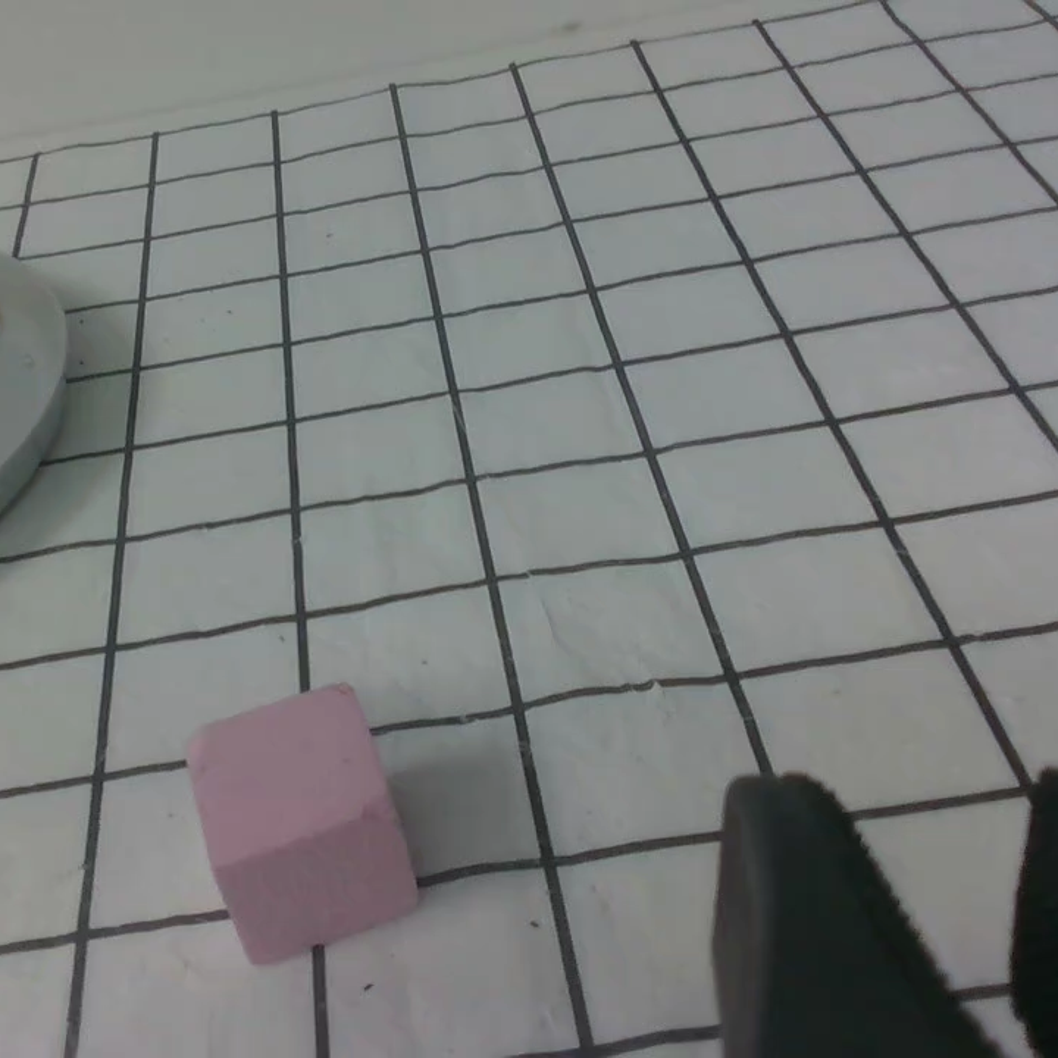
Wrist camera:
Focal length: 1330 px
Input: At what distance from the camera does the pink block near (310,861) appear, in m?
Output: About 0.244 m
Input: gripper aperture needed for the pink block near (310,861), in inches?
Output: About 1.3 in
